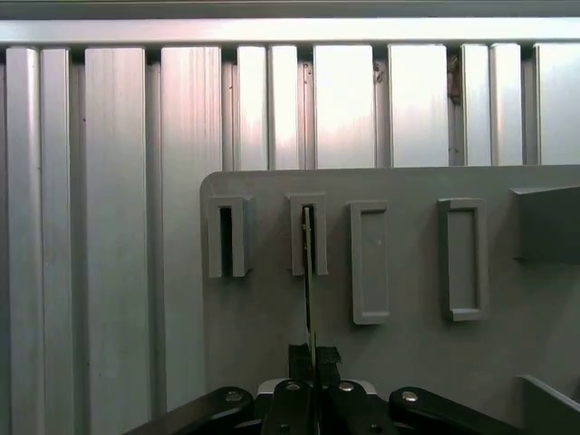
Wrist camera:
Would the grey holder block at 464,260 sit on the right once the photo is rotated through 180 degrees?
no
If the grey holder plate at 456,316 were knocked straight sideways toward the farther of the photo's left and right edges, which edge would it head for, left or right?
left
Does the right side of the frame lie nearer to the grey holder plate at 456,316 than the left side does?
yes
